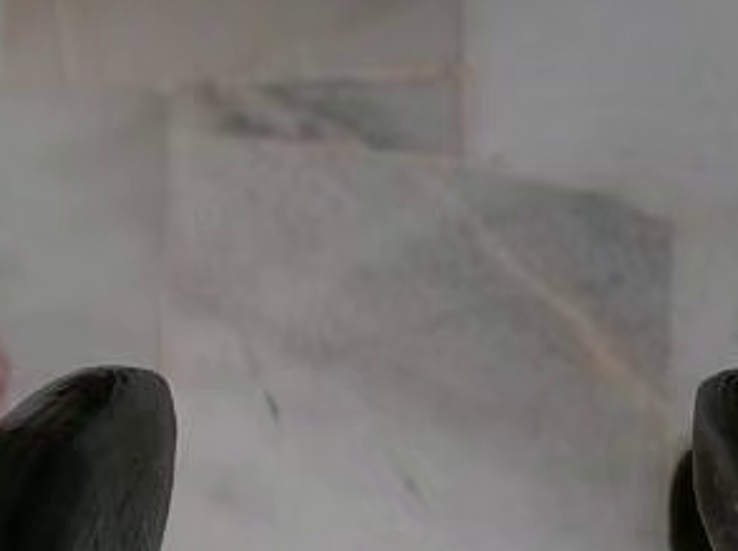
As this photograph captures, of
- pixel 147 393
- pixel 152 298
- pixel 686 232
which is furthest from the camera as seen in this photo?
pixel 152 298

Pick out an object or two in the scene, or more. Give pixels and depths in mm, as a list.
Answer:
- floor (381,358): 641 mm

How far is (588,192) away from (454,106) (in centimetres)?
9.7

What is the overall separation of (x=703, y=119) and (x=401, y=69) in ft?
0.60

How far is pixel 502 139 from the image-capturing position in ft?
2.05

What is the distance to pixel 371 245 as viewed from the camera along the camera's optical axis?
0.64m

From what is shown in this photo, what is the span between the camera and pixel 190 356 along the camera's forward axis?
67.4 centimetres

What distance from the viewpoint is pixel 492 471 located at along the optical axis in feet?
2.04

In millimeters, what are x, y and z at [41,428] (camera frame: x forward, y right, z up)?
(77, -25, -12)

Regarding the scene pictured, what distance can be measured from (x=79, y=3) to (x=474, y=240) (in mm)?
319

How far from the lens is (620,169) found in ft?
2.00

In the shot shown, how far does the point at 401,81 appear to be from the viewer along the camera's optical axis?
64.2 cm

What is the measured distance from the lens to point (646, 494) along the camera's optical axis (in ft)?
1.97

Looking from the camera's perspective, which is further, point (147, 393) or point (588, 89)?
point (588, 89)

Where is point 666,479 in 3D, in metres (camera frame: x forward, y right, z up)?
(0.598, 0.176, -0.121)

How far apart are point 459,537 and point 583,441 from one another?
0.10 meters

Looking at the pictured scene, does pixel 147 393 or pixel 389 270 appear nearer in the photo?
pixel 147 393

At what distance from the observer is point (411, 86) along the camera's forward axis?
640 mm
